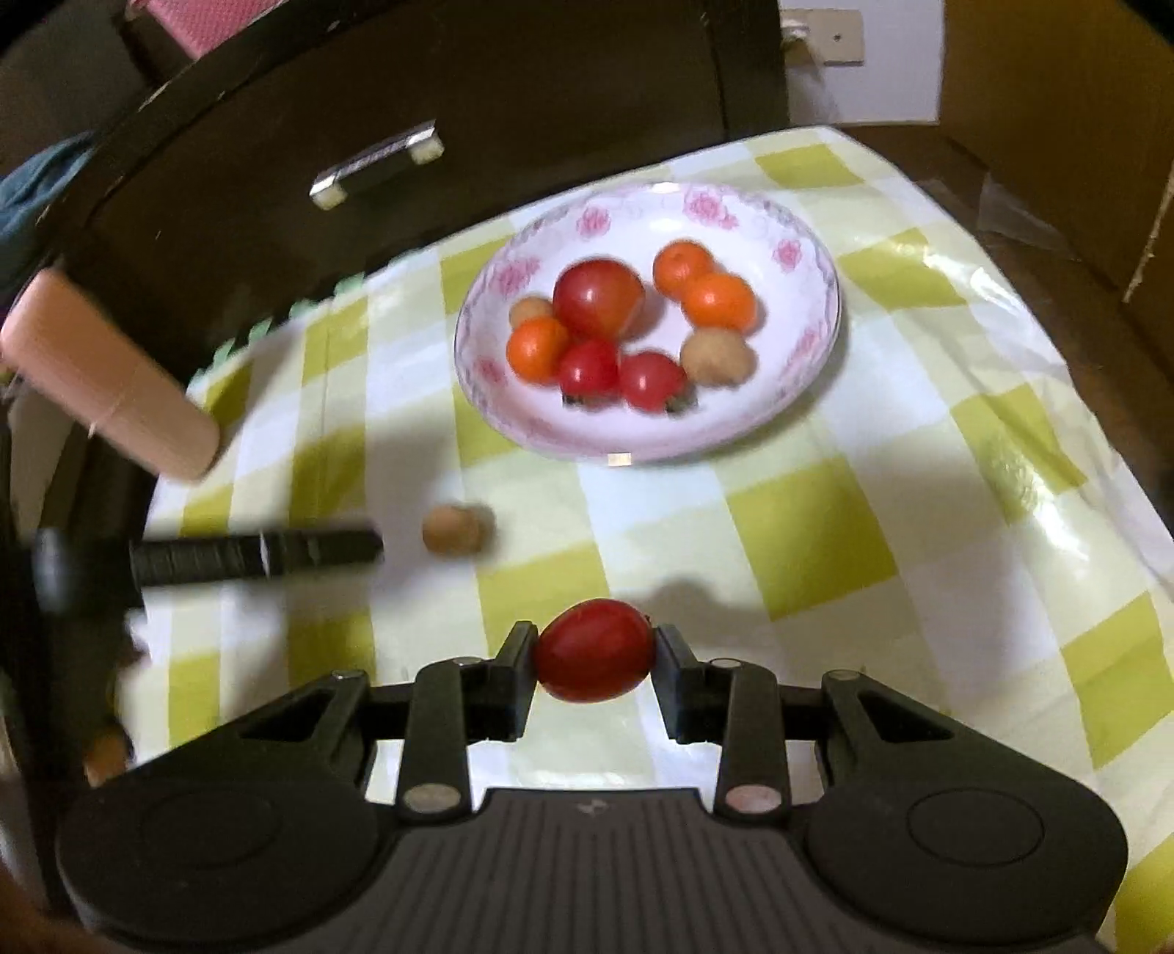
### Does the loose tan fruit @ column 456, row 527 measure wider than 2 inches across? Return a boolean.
false

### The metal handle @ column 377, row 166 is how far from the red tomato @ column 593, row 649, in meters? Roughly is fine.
My estimate is 0.32 meters.

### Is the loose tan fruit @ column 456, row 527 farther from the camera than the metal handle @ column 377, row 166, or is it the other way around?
That's the metal handle.

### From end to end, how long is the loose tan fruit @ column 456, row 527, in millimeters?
34 millimeters.

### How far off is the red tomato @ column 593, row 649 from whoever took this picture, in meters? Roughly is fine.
Depth: 0.13 meters.

